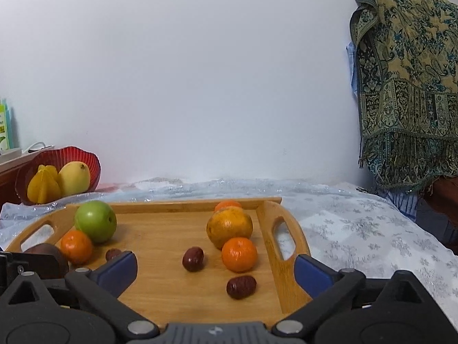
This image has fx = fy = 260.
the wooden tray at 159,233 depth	34 cm
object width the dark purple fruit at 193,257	2 cm
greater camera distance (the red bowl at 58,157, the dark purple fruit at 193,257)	The red bowl
